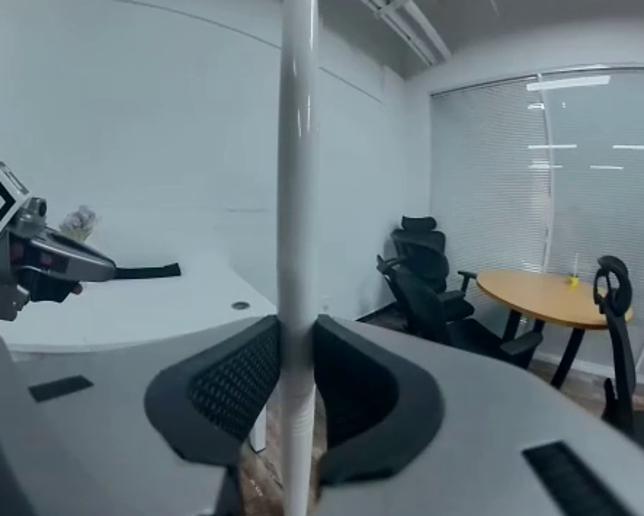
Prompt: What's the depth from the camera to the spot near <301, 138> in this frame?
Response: Depth: 0.08 m.

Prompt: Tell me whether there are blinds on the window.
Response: Yes, there are.

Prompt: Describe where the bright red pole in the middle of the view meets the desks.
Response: The pole is white, not red.

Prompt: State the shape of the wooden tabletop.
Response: Rounded, like an oval.

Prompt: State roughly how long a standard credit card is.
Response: A standard credit card is about 8.6 centimetres long.

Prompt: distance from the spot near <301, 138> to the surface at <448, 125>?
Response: Looks like 2.42 m.

